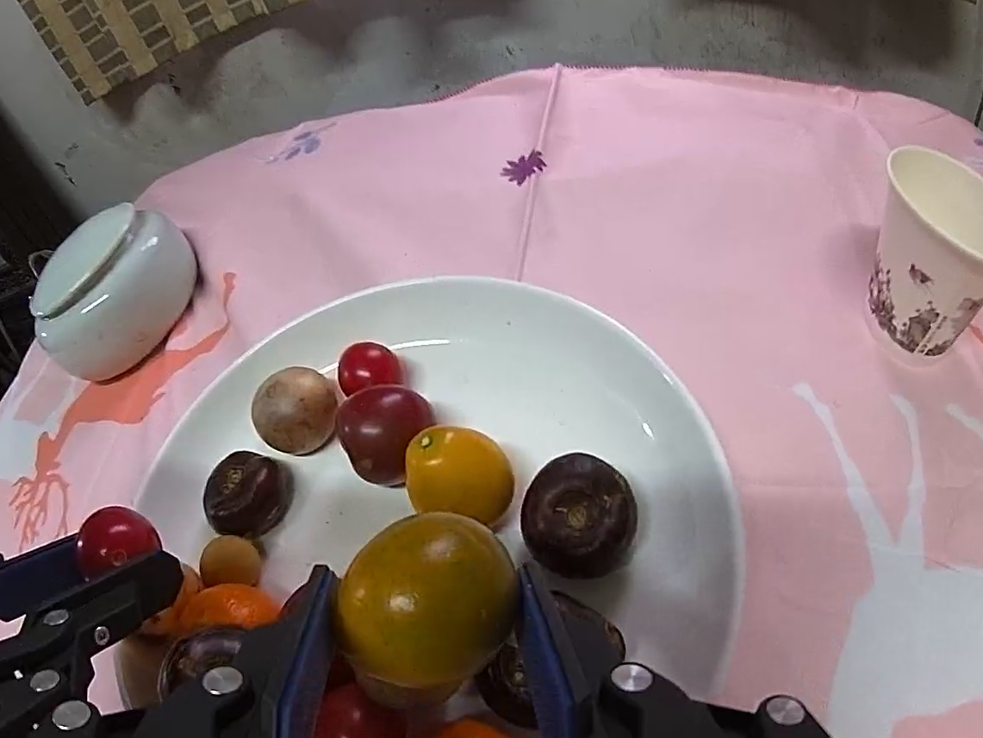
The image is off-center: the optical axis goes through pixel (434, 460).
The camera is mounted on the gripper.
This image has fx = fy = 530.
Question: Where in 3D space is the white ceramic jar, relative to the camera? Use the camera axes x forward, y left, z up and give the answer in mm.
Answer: (293, 205, 106)

